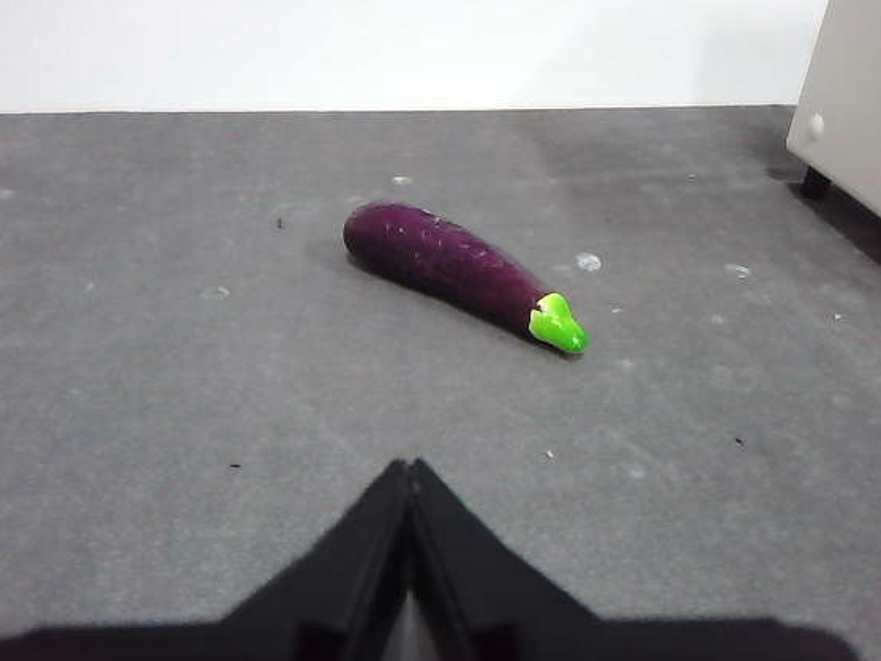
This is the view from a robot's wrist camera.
Question: lateral delta fingertips to the eggplant at (417, 250)
Answer: right 5 millimeters

Question: How far must I push the gripper forward so the fingertips line up with the eggplant at (417, 250)?
Answer: ~297 millimeters

